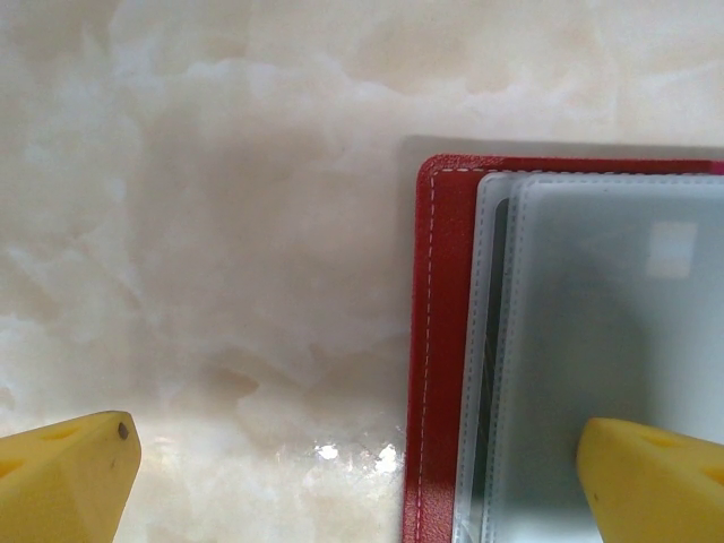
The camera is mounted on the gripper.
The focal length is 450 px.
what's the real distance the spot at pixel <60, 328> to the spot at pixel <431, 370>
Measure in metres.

0.096 meters

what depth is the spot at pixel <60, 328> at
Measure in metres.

0.115 meters

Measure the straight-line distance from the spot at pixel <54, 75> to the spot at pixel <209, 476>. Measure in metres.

0.107 meters

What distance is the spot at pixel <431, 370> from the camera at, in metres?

0.101 meters

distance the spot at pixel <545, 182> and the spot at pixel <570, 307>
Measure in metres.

0.026 meters

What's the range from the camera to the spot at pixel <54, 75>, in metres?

0.106 meters

